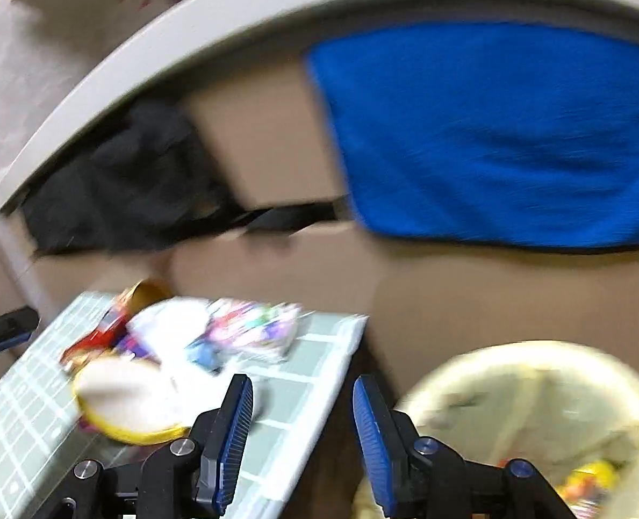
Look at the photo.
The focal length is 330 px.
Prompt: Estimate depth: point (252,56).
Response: 9.2 inches

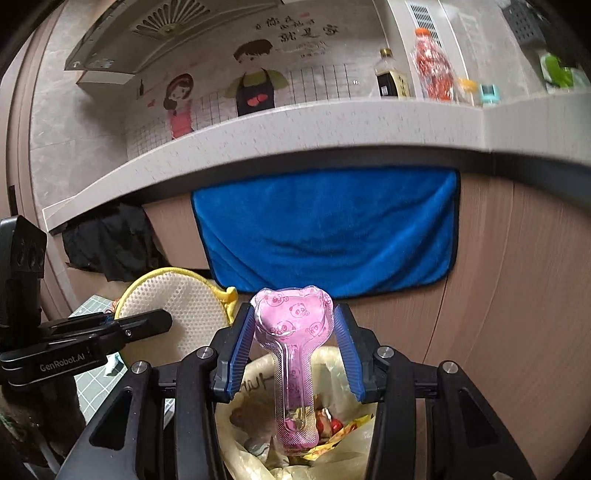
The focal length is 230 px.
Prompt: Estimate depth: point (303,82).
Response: 26.3 inches

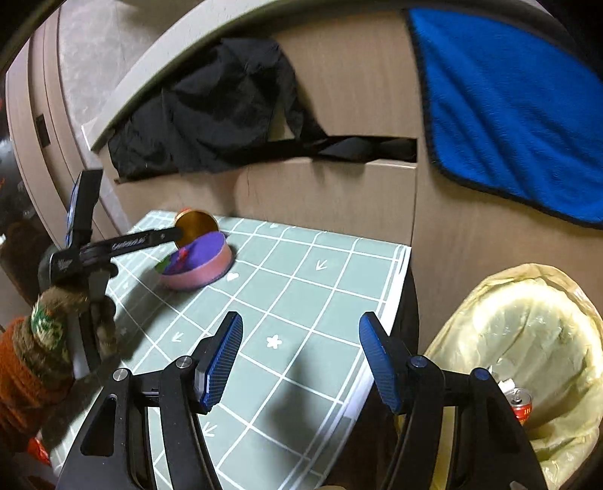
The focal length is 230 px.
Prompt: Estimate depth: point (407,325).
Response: 12.1 inches

